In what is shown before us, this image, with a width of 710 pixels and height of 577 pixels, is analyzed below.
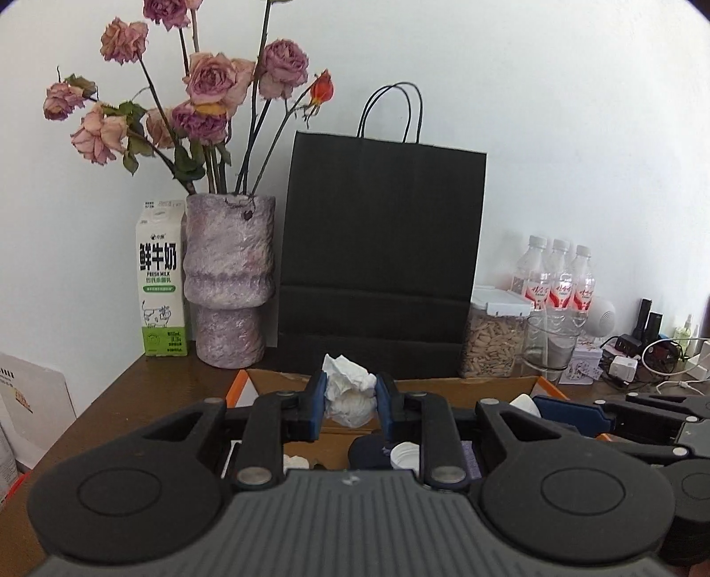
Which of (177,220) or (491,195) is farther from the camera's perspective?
(491,195)

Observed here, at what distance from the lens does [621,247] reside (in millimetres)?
549

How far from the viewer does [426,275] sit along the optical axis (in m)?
0.424

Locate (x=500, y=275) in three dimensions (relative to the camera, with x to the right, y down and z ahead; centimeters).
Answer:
(26.4, -3.9, 55.1)

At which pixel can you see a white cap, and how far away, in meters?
(405, 454), 0.229 meters

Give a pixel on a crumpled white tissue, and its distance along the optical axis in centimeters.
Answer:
(349, 390), 13.3 centimeters

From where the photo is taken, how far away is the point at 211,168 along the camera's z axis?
363mm

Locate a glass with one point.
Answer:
(550, 350)

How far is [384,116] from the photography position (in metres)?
0.472

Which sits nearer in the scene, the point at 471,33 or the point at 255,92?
the point at 255,92

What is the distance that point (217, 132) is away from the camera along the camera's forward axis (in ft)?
1.004

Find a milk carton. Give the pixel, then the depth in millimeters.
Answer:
(160,278), 420 millimeters

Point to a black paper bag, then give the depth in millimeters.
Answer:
[381,248], 417 millimeters

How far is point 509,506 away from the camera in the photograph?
1.82 inches

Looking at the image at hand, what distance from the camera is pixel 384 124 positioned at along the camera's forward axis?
1.559ft

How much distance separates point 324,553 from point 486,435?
0.197ft

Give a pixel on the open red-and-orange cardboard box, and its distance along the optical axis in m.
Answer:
[443,385], 0.326 m

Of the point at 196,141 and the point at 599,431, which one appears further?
the point at 196,141

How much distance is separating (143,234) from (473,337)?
0.496 meters

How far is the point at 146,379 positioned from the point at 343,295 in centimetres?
29.9

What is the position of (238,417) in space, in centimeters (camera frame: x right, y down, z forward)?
(-3.4, 3.6, 9.0)

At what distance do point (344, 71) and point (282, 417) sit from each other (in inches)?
21.20

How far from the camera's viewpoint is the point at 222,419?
86mm
